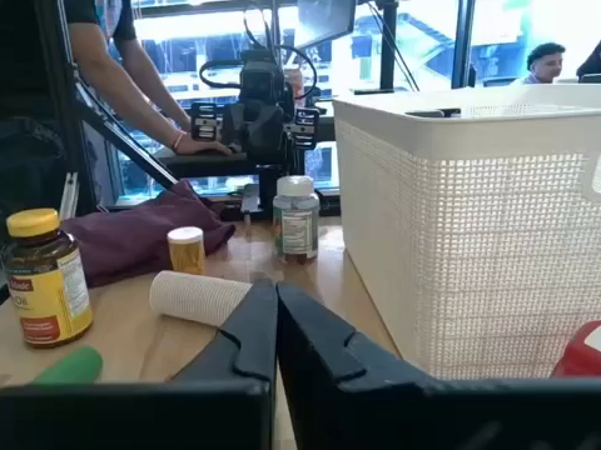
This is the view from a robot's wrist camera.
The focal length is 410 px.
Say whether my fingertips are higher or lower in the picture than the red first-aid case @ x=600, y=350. higher
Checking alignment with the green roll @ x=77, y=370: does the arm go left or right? left
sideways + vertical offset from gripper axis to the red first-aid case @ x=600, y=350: right: 20.1 cm; down: 10.0 cm
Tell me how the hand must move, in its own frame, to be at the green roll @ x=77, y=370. left: 15.5 cm; down: 18.7 cm; forward: 18.6 cm
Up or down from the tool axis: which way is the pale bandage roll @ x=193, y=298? down
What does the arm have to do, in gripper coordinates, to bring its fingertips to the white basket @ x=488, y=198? right: 14.7 cm; down: 2.1 cm; forward: 15.4 cm
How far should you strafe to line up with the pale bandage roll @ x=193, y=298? left: 6.5 cm
